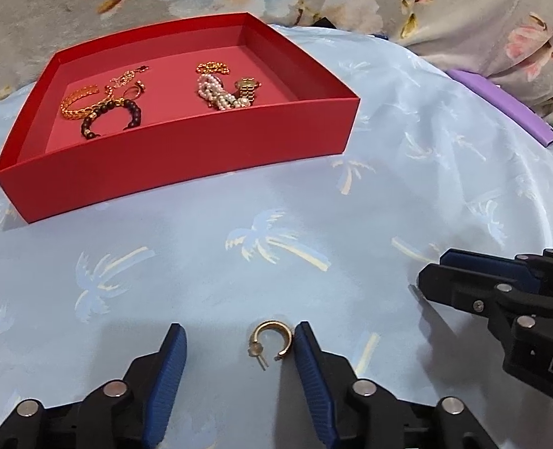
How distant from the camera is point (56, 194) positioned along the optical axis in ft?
0.506

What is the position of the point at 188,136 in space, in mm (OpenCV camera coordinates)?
(-50, -52, 168)

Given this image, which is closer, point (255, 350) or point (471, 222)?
point (255, 350)

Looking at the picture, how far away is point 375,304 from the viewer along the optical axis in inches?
5.54

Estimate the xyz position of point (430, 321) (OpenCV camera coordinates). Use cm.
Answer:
(7.9, 4.7, 13.5)

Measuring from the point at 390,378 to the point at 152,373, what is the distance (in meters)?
0.097

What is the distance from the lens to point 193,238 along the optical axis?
0.527ft

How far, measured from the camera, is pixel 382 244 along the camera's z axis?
0.553 ft

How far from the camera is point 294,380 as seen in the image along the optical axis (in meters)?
0.112

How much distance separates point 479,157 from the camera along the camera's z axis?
26.9cm

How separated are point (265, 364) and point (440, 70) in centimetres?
59.5

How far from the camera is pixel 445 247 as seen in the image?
172mm

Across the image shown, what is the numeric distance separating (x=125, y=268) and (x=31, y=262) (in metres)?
0.066

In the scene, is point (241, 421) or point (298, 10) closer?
point (241, 421)

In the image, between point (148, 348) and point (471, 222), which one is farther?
point (471, 222)

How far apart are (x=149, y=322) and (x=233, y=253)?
0.182ft

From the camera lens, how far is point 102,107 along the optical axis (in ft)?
0.789
